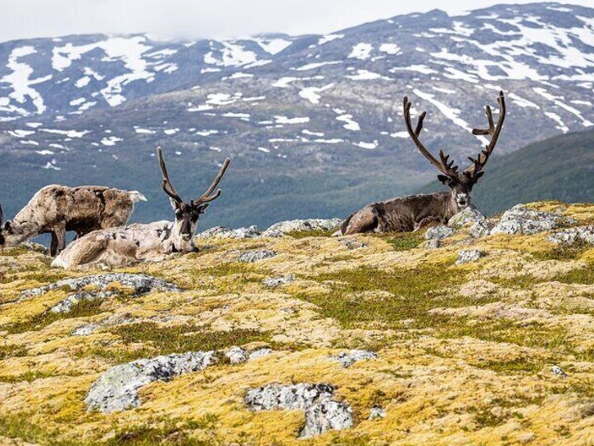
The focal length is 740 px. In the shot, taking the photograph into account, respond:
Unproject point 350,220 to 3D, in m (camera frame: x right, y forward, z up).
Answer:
(3.23, 44.85, 0.17)

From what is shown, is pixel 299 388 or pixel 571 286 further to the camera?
pixel 571 286

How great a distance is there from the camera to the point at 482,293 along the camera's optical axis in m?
25.1

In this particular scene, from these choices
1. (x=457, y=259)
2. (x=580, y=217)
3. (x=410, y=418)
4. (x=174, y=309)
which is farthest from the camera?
(x=580, y=217)

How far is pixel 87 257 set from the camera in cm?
3796

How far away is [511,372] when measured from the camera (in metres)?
15.2

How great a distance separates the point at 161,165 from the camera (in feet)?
129

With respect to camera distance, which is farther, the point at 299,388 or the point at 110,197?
the point at 110,197

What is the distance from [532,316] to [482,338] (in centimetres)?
295

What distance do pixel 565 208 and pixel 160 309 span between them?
27195mm

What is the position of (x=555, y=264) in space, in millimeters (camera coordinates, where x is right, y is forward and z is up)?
(9660, 27698, -1550)

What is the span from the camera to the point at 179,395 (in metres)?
15.7

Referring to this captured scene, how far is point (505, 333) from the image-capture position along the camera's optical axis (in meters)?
19.3

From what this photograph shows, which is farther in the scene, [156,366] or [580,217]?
[580,217]

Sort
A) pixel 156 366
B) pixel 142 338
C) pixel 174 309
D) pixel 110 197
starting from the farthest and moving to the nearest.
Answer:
pixel 110 197 → pixel 174 309 → pixel 142 338 → pixel 156 366

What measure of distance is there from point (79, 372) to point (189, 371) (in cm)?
304

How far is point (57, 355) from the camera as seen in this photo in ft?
65.4

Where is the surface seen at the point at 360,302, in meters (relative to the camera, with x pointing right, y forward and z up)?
(2.13, 24.97, -2.70)

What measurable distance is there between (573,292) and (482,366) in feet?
29.5

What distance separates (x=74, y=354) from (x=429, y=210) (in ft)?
93.3

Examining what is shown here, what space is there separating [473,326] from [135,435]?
414 inches

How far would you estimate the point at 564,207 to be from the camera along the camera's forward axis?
43403 mm

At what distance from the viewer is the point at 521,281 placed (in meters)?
26.2
